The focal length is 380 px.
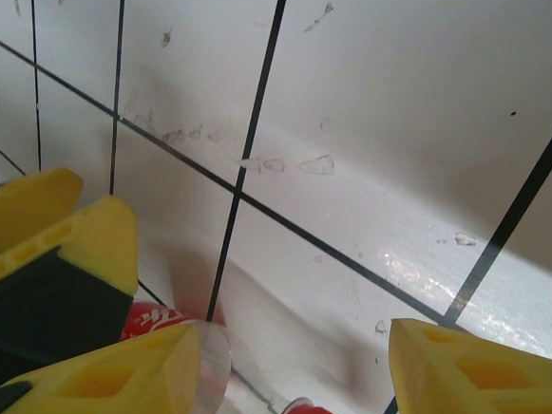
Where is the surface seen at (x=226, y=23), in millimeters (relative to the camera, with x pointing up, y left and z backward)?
(75, 20, -152)

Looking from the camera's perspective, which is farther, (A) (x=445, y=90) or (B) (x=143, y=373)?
(A) (x=445, y=90)

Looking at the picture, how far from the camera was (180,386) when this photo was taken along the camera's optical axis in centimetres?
8.2

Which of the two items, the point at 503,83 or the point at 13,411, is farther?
the point at 503,83

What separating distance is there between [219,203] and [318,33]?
8.9 centimetres

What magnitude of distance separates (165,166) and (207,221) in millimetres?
39

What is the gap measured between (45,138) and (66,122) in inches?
1.61

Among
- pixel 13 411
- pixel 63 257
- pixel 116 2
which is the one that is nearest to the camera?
pixel 13 411

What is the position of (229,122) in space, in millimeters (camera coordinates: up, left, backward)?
(37, 20, -165)

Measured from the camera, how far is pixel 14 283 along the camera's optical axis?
0.118 m

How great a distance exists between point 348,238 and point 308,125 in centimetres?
4.5

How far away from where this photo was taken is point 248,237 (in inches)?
6.89

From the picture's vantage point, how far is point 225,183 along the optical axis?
175 millimetres

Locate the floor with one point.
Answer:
[303, 379]

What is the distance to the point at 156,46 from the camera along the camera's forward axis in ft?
0.596

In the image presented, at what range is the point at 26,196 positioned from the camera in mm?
198

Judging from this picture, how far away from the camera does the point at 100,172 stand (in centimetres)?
24.4

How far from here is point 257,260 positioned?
0.174 m

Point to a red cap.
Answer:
(314, 413)
